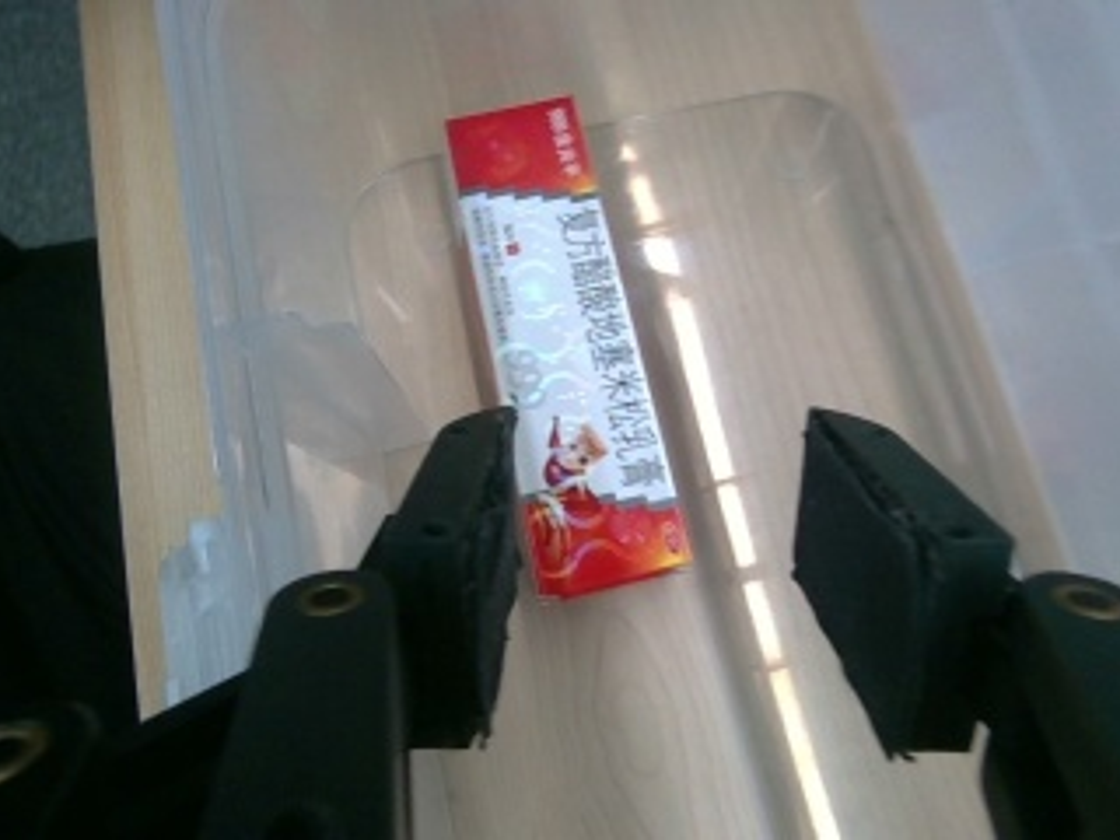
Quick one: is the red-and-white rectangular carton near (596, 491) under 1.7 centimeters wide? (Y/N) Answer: N
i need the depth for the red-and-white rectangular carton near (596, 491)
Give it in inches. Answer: About 8 inches from the camera.
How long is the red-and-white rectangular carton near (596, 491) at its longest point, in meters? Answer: Somewhere around 0.14 meters.
